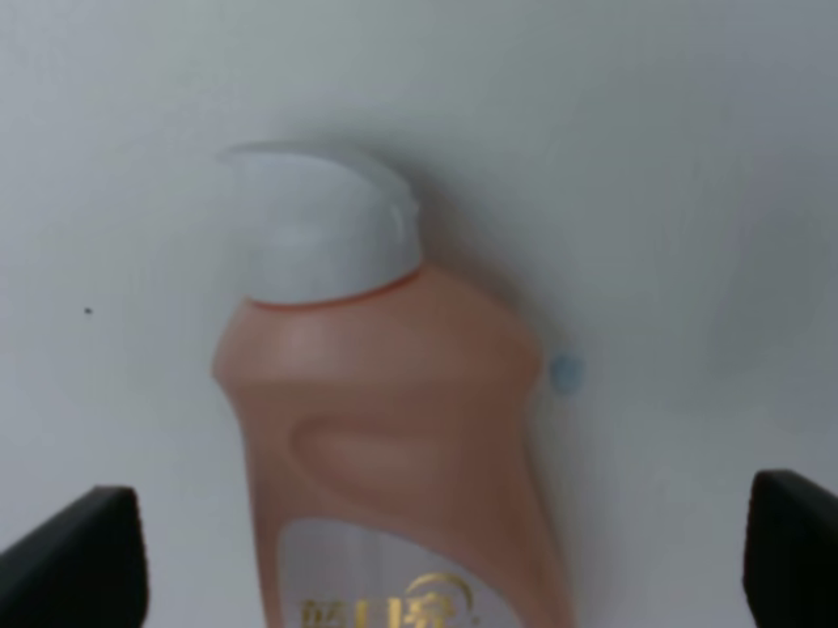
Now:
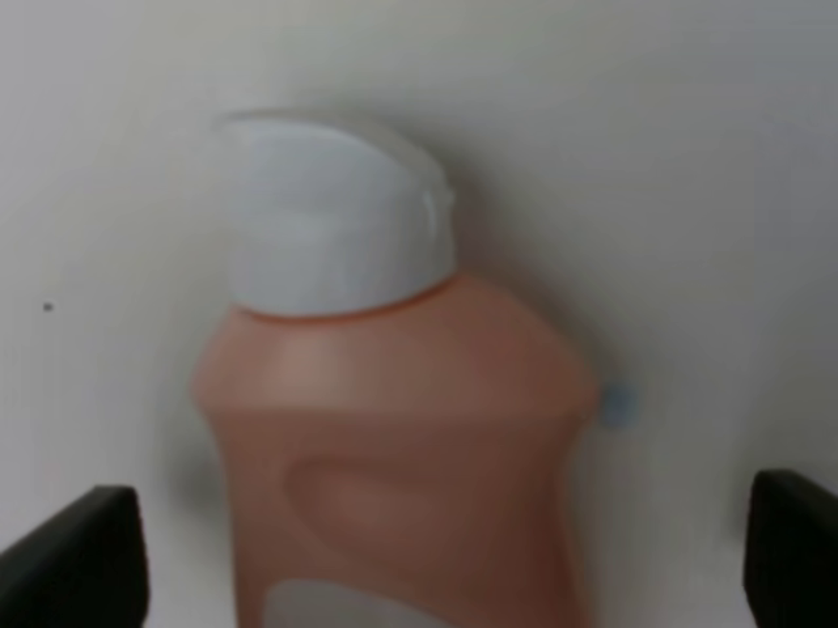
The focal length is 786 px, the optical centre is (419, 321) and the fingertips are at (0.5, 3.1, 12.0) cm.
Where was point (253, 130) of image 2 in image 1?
[251, 155]
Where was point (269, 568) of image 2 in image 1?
[283, 510]
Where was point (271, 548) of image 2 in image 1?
[283, 494]
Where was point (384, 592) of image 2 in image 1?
[376, 526]
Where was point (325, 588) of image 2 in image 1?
[328, 525]
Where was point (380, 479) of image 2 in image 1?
[368, 432]
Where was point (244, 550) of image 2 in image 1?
[261, 496]
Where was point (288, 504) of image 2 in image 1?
[295, 455]
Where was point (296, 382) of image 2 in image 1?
[297, 354]
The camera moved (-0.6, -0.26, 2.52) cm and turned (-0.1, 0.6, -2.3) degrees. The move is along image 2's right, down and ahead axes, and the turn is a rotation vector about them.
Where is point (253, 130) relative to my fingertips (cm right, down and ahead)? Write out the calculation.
Match in image 1: (251, 155)
Lens distortion: small, but the point shifts too little to triangulate reliably
Depth ≈ 11.0 cm
Right of the camera = (x − centre x) × depth ÷ focal length = (253 − 419) × 11.0 ÷ 786 = -2.3 cm
Down from the camera = (y − centre y) × depth ÷ focal length = (130 − 321) × 11.0 ÷ 786 = -2.7 cm
Offset = (right, down, depth) − fingertips = (-2.3, -2.7, 11.0) − (0.5, 3.1, 12.0) = (-2.8, -5.8, -1.0) cm
Between the fingers? no
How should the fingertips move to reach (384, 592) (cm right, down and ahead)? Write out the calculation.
Match in image 1: (376, 526)
Lens distortion: small
With the camera's turn undone = (376, 526) rotated by (0.1, -0.6, 2.3) degrees = (360, 523)
Parallax in y = 523 − 592 = -69 px
Pixels from centre = 523 − 321 = 202 px
Depth = (focal length × move down − pixels from centre × move ahead) ÷ parallax = (786 × (-0.26) − 202 × 2.52) ÷ (-69) = (-204.36 − 509.04) ÷ (-69) = -713.4 ÷ (-69) = 10.3 cm
Right of the camera = (x − centre x) × depth ÷ focal length = (384 − 419) × 10.3 ÷ 786 = -0.5 cm
Down from the camera = (y − centre y) × depth ÷ focal length = (592 − 321) × 10.3 ÷ 786 = 3.6 cm
Offset = (right, down, depth) − fingertips = (-0.5, 3.6, 10.3) − (0.5, 3.1, 12.0) = (-1.0, 0.5, -1.7) cm
Between the fingers? yes
